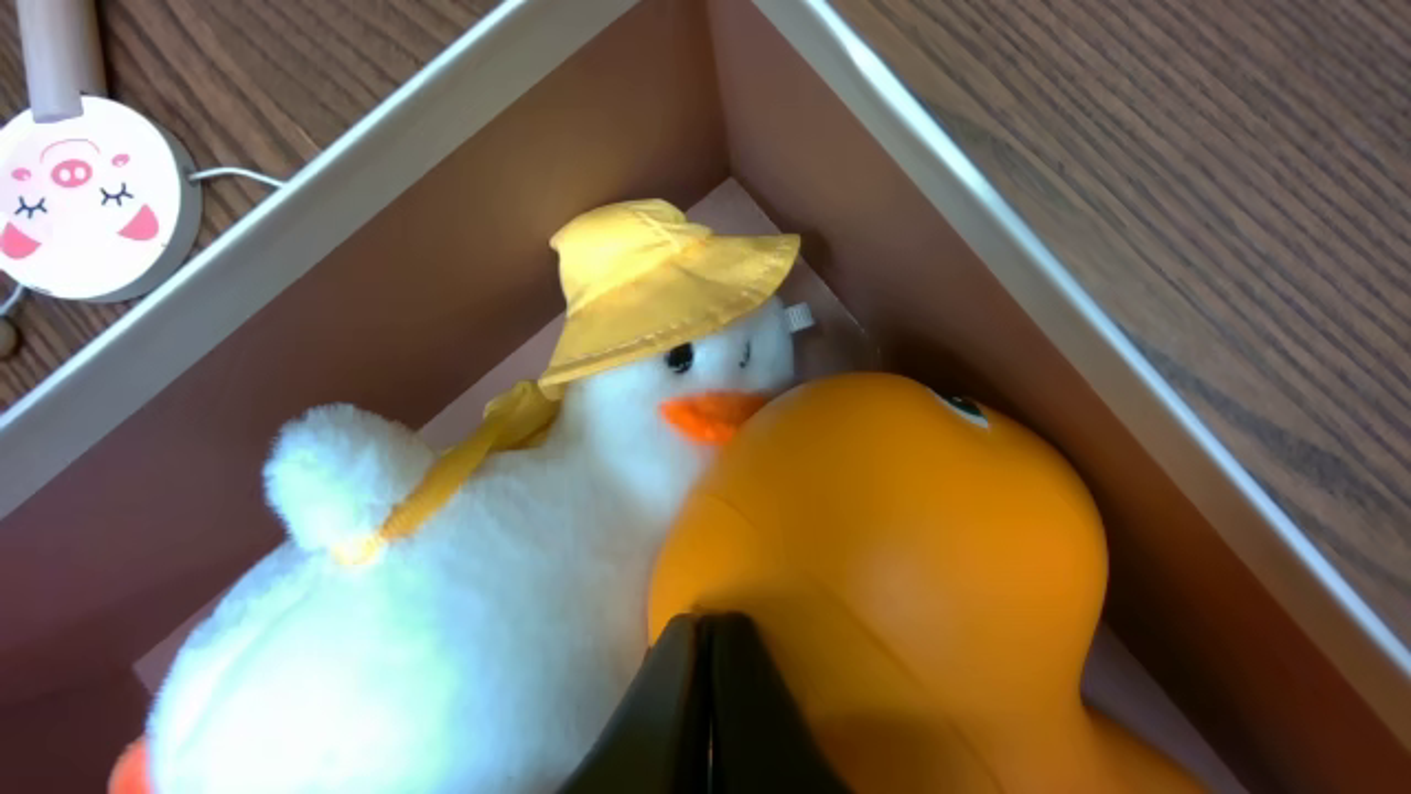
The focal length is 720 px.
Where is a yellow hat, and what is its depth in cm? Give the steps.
Position in the image: (664, 279)
Edge pixels: (635, 201), (680, 342)
Size in pixels = √((680 - 635)² + (342 - 201)²) = 148 px
Real size ≈ 2.8 cm
Depth = focal length · real size / size in pixels = 720 · 2.8 / 148 = 13.6 cm
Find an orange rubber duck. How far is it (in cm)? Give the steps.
Position in the image: (889, 528)
Edge pixels: (653, 584), (1105, 584)
Size in pixels = 1105 - 653 = 452 px
Real size ≈ 6.8 cm
Depth = focal length · real size / size in pixels = 720 · 6.8 / 452 = 10.8 cm
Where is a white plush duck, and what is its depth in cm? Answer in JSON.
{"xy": [408, 662], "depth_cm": 10.7}
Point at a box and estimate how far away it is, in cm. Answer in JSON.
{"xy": [375, 287], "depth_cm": 11.1}
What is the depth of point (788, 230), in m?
0.157
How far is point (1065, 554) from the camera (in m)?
0.101
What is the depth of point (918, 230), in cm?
9.4
